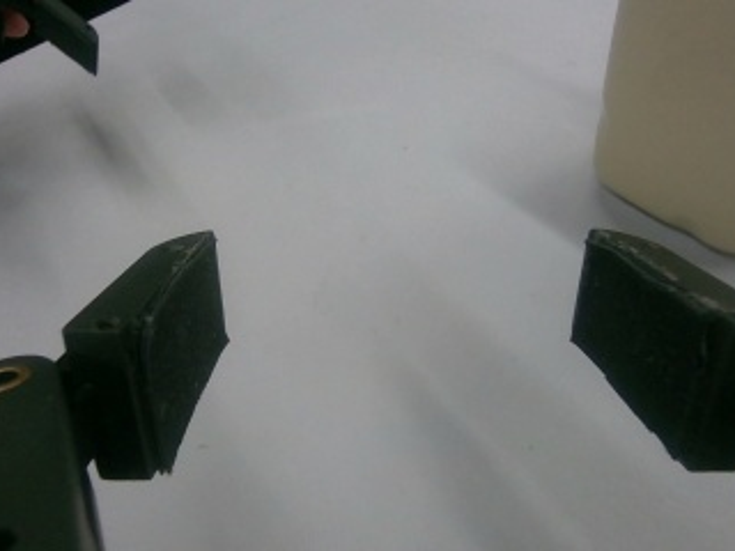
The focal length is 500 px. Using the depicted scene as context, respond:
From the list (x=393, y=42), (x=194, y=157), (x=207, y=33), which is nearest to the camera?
(x=194, y=157)

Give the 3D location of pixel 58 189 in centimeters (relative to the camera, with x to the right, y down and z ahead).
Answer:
(-19.3, -5.4, 30.8)

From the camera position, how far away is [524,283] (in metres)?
0.200

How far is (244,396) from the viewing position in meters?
0.194

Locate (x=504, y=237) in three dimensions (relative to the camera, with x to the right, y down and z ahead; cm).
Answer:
(5.9, -1.6, 21.5)

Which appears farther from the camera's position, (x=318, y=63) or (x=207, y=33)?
(x=207, y=33)

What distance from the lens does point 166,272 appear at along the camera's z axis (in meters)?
0.083

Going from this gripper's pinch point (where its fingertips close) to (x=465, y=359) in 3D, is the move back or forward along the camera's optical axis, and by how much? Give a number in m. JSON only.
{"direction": "forward", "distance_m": 0.072}

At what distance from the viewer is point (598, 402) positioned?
0.543 ft

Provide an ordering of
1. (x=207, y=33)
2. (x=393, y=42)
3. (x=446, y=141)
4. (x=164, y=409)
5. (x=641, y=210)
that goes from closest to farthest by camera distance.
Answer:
(x=164, y=409) → (x=641, y=210) → (x=446, y=141) → (x=393, y=42) → (x=207, y=33)

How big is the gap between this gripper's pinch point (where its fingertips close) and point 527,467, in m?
0.083

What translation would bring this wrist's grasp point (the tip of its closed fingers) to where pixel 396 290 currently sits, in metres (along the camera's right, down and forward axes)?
(0.004, 0.000, 0.098)

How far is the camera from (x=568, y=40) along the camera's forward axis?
29.3cm

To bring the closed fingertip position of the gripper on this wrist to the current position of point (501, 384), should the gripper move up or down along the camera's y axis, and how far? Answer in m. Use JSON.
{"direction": "down", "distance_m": 0.032}

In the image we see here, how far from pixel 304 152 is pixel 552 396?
0.600 ft

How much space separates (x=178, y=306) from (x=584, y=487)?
5.25 inches

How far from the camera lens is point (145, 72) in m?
0.379

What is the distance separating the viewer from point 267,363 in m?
0.201

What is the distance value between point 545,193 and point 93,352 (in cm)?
20.2

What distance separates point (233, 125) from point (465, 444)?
0.781 feet

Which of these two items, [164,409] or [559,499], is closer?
[164,409]

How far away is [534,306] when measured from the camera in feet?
0.630

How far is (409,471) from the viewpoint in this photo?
16.5 cm

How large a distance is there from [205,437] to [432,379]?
0.088 metres

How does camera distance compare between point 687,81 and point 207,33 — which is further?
point 207,33

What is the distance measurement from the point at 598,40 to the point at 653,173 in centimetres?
14.1

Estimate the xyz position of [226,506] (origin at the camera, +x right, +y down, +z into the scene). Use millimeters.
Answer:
(-48, 79, 170)
